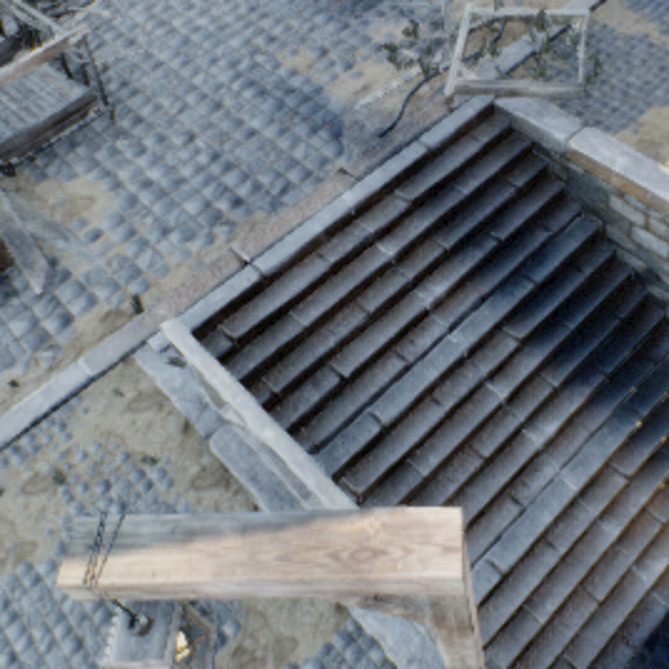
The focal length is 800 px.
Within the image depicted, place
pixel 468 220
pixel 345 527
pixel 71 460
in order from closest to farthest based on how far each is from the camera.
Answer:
1. pixel 345 527
2. pixel 71 460
3. pixel 468 220

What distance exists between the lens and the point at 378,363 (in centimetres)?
810

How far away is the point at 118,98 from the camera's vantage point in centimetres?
976

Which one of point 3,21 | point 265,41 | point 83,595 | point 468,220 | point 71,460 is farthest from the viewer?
point 3,21

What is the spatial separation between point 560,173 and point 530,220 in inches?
25.7

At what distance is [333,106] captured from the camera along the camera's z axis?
9.00m

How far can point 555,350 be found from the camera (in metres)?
8.51

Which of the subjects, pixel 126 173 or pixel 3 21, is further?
pixel 3 21

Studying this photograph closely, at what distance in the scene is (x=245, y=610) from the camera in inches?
241

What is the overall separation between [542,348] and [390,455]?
6.60 ft

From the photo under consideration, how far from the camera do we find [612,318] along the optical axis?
867cm

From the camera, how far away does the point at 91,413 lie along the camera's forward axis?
24.0 feet

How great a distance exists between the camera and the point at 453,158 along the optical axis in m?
8.42

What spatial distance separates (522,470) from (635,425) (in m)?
1.37

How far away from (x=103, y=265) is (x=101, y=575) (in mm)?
5471

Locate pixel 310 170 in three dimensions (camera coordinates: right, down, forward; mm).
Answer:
(-229, -1792, 8480)

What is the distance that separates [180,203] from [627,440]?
5.45 metres

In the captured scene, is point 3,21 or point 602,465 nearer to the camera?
point 602,465

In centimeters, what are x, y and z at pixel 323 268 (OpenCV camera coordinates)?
(-8, -70, 792)

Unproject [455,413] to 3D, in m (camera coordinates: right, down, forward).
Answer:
(1.27, 0.75, 8.23)

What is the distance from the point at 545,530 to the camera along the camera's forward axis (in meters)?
8.25

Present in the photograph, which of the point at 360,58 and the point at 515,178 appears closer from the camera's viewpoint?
the point at 515,178

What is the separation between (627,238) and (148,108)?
5.79 m
